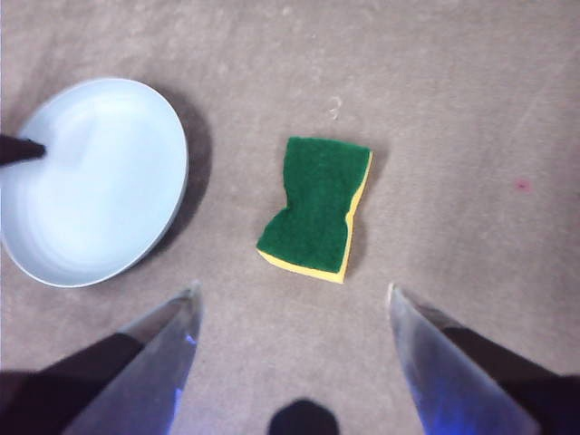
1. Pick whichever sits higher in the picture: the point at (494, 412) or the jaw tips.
The jaw tips.
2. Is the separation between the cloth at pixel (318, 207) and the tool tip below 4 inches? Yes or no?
No.
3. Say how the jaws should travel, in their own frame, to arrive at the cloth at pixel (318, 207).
Right 0.6 inches, down 1.2 inches, forward 6.5 inches.
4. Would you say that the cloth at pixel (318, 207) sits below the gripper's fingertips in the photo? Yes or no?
No.
